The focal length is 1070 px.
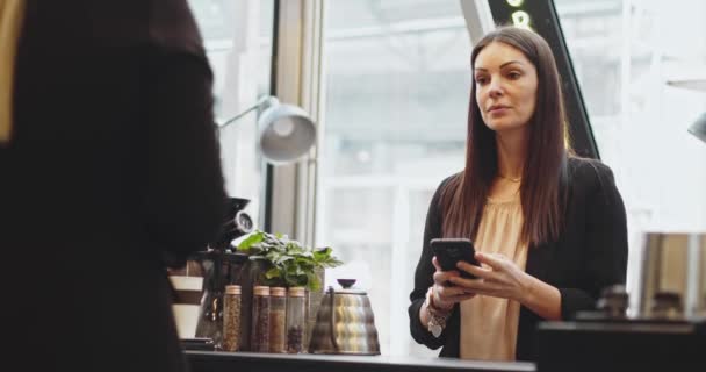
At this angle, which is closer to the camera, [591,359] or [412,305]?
[591,359]

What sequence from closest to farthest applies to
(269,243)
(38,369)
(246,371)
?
(38,369)
(246,371)
(269,243)

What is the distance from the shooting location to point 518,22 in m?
4.27

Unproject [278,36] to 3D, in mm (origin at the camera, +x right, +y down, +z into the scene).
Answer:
(-377, -751, 5363)

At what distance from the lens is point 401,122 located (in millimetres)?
9578

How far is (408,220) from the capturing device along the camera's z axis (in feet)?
28.9

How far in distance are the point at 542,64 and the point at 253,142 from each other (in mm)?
2733

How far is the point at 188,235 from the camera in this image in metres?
1.51

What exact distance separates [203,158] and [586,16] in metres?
5.84

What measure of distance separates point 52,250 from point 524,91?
5.16ft

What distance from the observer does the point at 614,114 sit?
729 centimetres

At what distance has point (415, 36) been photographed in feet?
28.6

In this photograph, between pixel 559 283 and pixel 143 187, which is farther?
pixel 559 283

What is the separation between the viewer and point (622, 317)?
1664 millimetres

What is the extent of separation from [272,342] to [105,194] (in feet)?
4.56

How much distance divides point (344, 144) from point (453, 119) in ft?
3.71

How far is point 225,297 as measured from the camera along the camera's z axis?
9.43 feet

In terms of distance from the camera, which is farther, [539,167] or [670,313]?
[539,167]

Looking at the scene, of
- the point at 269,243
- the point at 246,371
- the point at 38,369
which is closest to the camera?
the point at 38,369

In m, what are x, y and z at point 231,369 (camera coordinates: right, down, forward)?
(-0.29, 0.43, 2.51)

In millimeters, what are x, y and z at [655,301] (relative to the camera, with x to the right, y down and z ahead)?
(472, 180, 1661)

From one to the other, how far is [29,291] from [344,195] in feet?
27.2

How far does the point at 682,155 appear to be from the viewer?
5.32 meters
